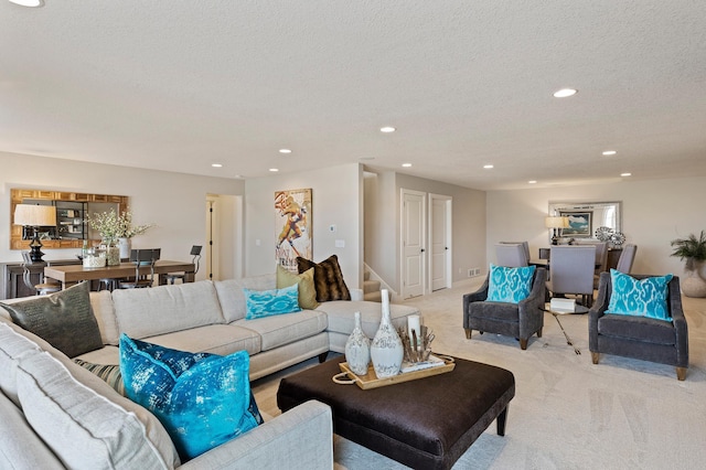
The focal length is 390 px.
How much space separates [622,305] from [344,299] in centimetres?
267

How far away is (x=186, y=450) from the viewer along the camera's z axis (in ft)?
3.69

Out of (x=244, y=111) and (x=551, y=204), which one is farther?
(x=551, y=204)

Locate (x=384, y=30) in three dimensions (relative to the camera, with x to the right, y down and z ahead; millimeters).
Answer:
(165, -1074, 2049)

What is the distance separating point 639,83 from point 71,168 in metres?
6.91

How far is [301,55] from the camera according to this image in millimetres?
2344

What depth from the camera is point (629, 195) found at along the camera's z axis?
812 centimetres

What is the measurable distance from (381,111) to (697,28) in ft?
6.81

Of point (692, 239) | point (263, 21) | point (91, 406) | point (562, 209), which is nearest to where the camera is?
point (91, 406)

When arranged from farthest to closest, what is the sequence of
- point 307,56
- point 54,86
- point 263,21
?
point 54,86
point 307,56
point 263,21

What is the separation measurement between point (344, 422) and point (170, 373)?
1.02 metres

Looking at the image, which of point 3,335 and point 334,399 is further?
point 334,399

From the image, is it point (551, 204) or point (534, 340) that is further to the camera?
point (551, 204)

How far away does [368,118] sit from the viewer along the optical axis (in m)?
3.61

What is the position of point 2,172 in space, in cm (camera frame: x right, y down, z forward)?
(-471, -84, 525)

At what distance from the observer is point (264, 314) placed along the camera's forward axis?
339 cm

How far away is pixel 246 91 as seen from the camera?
2.91 metres

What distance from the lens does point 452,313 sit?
5.81 meters

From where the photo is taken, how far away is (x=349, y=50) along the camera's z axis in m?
2.27

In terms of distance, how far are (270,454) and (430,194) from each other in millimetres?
6953

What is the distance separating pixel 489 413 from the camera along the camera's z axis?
2.03 meters

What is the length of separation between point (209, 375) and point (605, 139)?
4.86 meters

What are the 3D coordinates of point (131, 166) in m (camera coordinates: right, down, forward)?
(-3.56, -1.11, 6.27)
